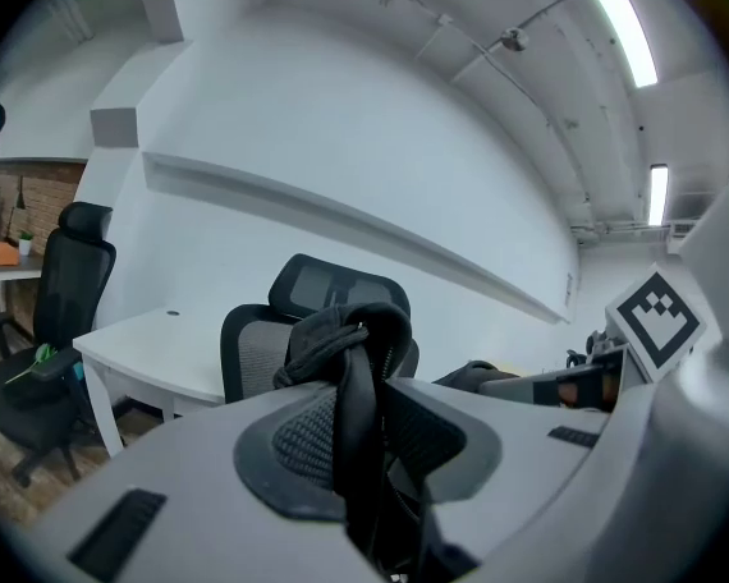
How far into the scene is the spot at 391,113, counting from the camera?
[1] 888 millimeters
[2] 566 millimeters
[3] 361 millimeters
[4] 230 millimeters

[1] 888 millimeters

Determine whether the spot at 362,382 or the spot at 201,362 is closer to the camera.
[1] the spot at 201,362
[2] the spot at 362,382

[2] the spot at 362,382

Estimate depth: the spot at 523,180.
[1] 2852 millimeters
[2] 1491 millimeters

[2] 1491 millimeters

which of the spot at 471,225 and the spot at 426,193 does the camera see from farther away
[1] the spot at 426,193
[2] the spot at 471,225

[2] the spot at 471,225

